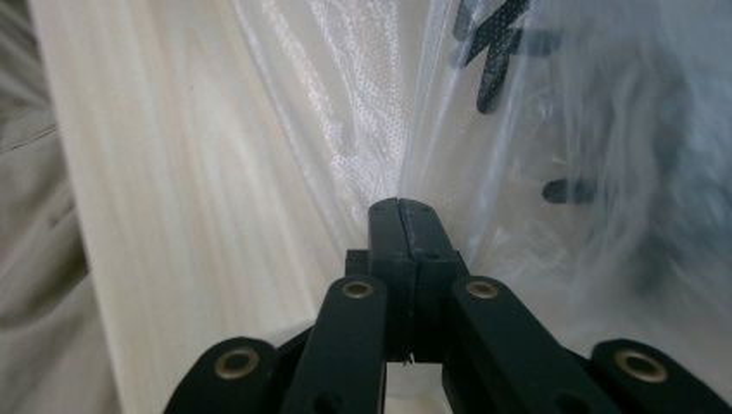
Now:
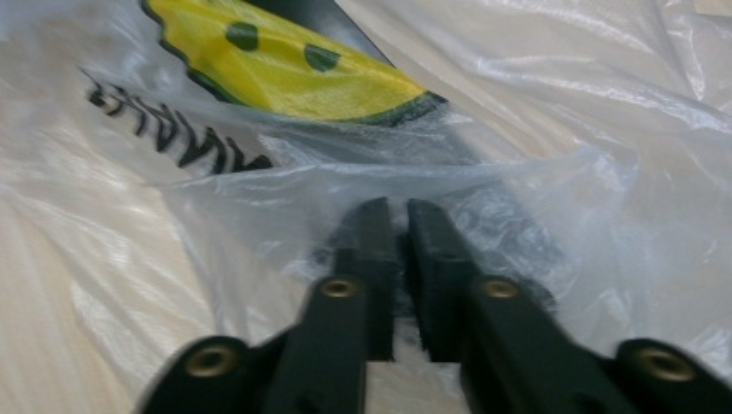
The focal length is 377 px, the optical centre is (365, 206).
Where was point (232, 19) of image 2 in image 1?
out of view
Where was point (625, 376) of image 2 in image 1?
on the gripper
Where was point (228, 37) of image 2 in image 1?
out of view
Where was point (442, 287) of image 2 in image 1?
on the gripper
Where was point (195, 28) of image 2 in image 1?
out of view
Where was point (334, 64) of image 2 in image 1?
out of view
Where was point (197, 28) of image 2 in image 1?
out of view
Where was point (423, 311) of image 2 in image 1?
on the gripper
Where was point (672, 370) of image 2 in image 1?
on the gripper
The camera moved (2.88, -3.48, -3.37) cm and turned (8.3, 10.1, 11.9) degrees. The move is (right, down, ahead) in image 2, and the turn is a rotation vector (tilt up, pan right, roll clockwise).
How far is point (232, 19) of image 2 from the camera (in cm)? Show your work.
Same point in image 1: out of view, so can't triangulate
Estimated depth ≈ 12.1 cm
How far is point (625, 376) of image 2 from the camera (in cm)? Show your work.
Same point in image 1: it moves with the camera, so can't triangulate
Estimated depth ≈ 5.6 cm
